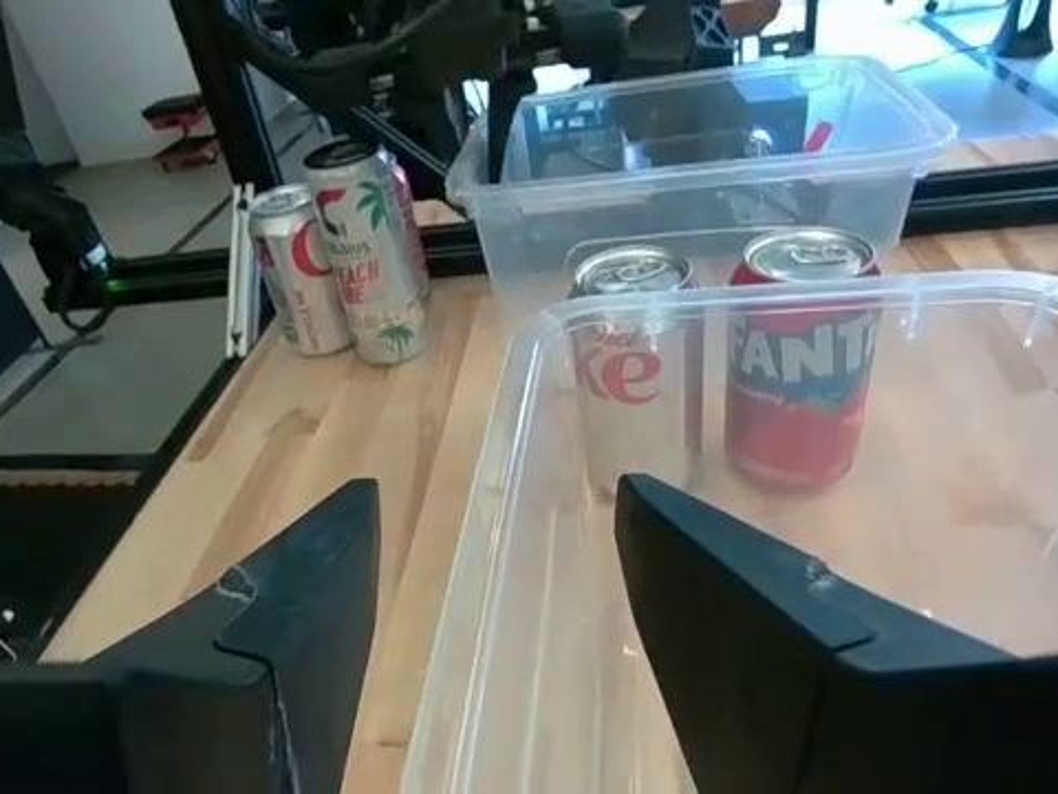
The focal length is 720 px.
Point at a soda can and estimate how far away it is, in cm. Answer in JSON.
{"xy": [347, 168], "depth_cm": 45.5}
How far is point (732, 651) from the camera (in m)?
0.079
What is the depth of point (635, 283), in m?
0.333
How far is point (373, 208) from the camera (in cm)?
47.2
